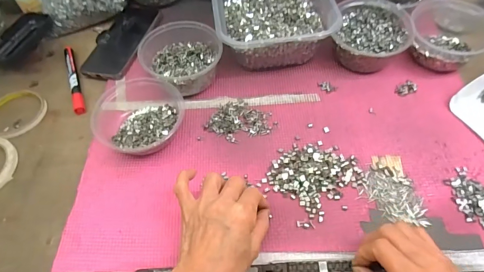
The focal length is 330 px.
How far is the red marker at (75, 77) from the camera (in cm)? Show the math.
Edges: (69, 46), (80, 114)
Physical size parallel to the image plane ≈ 10.8 cm
Size in the image = √((80 − 69)² + (114 − 46)²) = 69 px
Distance = focal length × physical size / size in the image = 330 × 10.8 / 69 = 51.7 cm
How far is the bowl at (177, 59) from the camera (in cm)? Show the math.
Edges: (137, 53), (222, 53)
Physical size parallel to the image plane ≈ 12.4 cm
Size in the image = 222 − 137 = 85 px
Distance = focal length × physical size / size in the image = 330 × 12.4 / 85 = 48.1 cm
